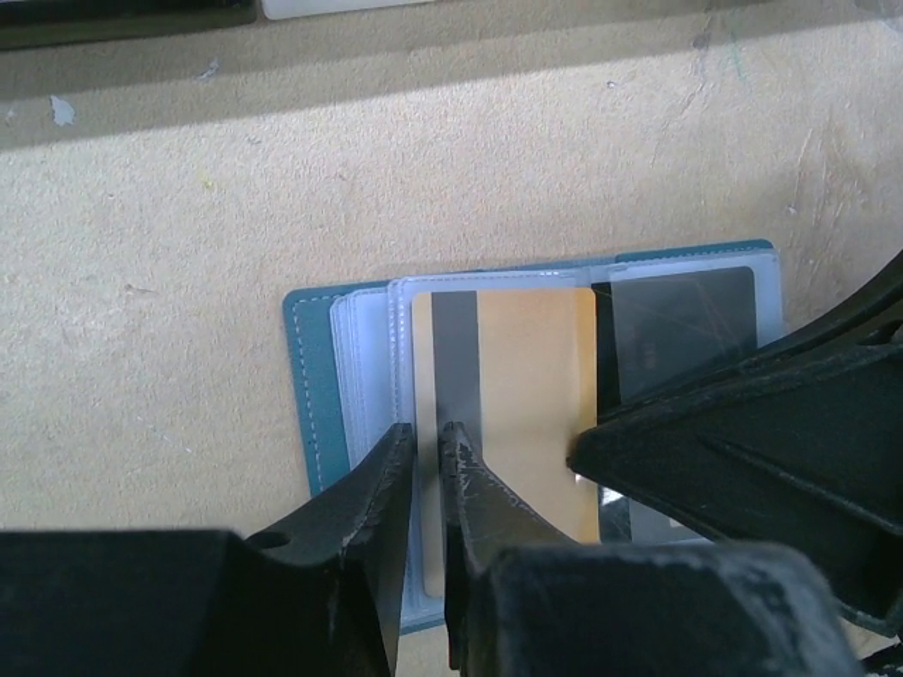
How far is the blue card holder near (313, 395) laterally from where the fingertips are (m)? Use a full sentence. Compared with the fingertips, the blue card holder near (313, 395) sits off to the side by 0.032m left.
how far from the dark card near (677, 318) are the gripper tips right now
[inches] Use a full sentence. Measured from the fingertips, the dark card near (677, 318) is 3.4in away.
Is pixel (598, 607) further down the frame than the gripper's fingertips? Yes.
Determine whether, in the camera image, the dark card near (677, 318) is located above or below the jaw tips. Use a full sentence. The dark card near (677, 318) appears above the jaw tips in the camera image.
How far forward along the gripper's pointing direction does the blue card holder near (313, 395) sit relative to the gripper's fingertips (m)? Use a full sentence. Along the tool axis, the blue card holder near (313, 395) sits beyond the tool tip by 0.012m.
